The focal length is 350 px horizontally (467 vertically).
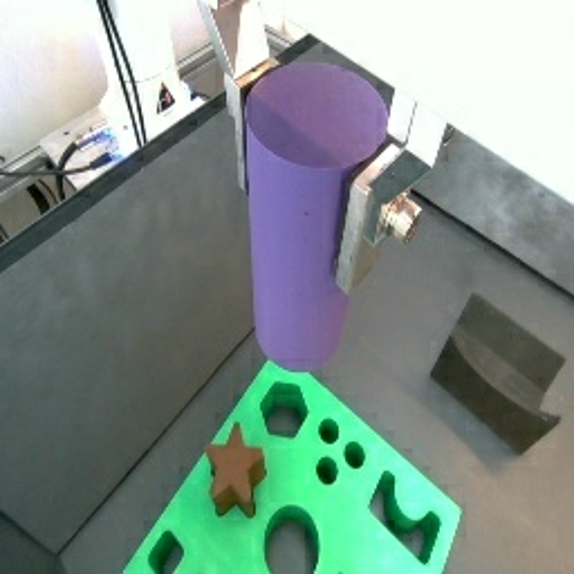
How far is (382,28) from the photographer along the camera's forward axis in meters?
0.07

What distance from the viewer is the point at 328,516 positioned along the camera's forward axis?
337mm

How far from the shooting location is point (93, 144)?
614 millimetres

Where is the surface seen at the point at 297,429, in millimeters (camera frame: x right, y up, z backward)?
(20, -127, -425)

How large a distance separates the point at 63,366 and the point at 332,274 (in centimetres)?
33.7

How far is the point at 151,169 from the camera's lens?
415mm

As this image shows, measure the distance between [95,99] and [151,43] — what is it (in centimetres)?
43.6

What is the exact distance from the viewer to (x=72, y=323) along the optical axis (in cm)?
37.0

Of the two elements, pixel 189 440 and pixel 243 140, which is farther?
pixel 189 440

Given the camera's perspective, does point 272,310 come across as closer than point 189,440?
Yes

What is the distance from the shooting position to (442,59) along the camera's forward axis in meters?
0.07

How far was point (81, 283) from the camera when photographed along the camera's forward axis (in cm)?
37.4

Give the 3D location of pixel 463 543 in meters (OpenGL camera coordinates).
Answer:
(0.194, -0.202, -0.368)

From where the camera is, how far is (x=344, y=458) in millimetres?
363

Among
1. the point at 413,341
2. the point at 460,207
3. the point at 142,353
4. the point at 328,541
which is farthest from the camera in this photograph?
the point at 460,207

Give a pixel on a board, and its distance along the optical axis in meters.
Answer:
(364,505), 0.341 meters

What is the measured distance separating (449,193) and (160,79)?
49.3cm

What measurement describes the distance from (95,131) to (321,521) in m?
0.59
